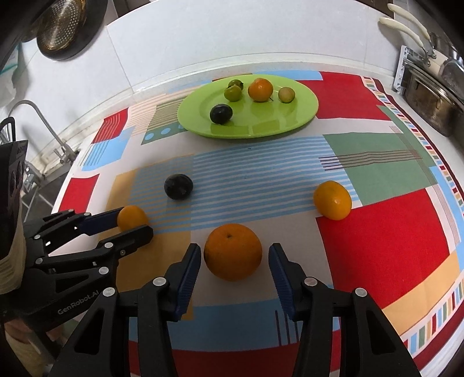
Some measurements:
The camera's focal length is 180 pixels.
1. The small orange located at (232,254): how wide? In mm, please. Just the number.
38
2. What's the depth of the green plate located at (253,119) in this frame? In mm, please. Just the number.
227
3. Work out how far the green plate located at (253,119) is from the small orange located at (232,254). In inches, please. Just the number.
7.4
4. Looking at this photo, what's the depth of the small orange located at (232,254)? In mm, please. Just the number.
107
